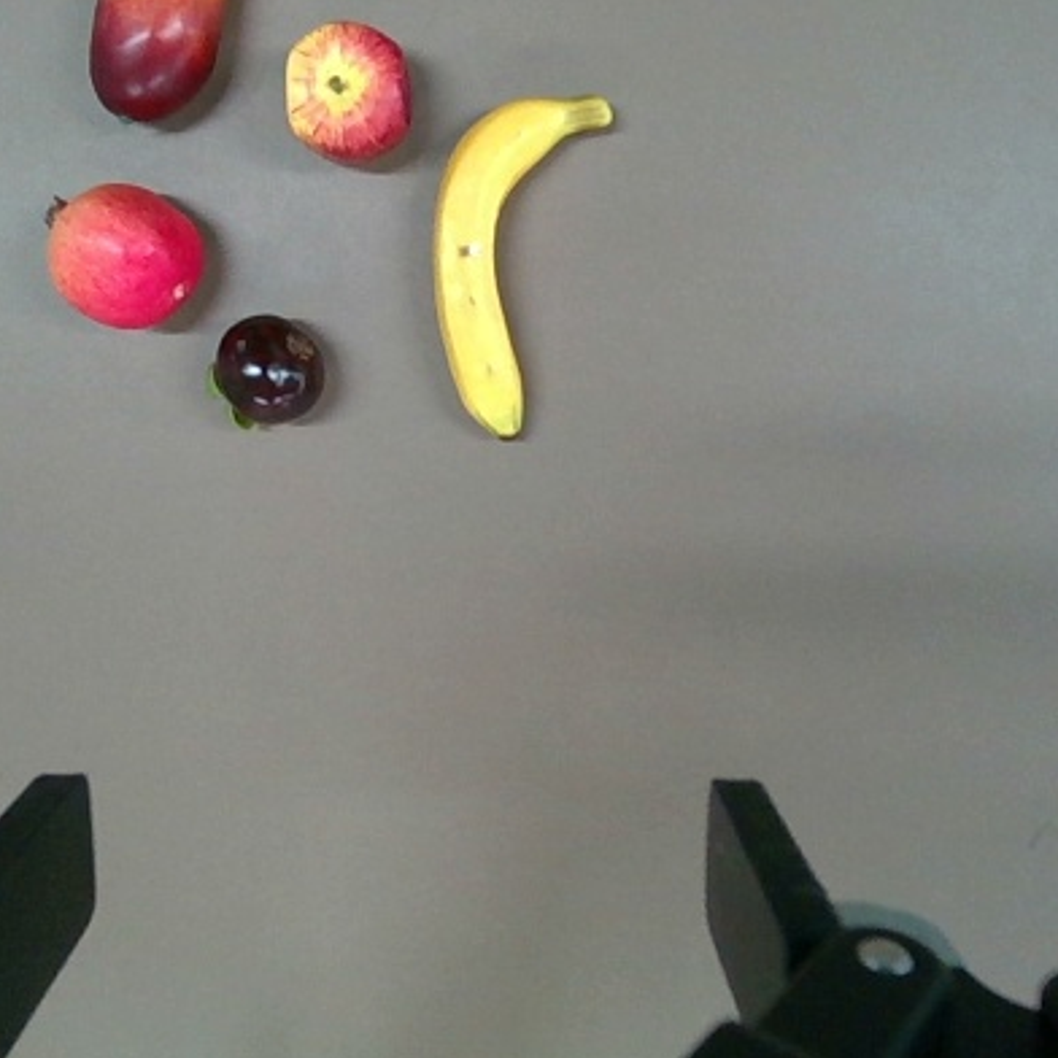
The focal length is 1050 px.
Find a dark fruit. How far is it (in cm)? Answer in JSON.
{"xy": [268, 371], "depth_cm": 56.4}
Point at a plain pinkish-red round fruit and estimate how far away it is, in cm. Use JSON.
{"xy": [122, 249], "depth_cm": 54.2}
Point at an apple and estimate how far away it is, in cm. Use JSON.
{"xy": [352, 101], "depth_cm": 53.0}
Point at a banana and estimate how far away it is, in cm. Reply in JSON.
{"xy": [519, 130], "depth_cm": 55.7}
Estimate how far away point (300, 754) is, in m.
0.641
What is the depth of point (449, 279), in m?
0.562
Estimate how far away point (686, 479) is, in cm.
60.8
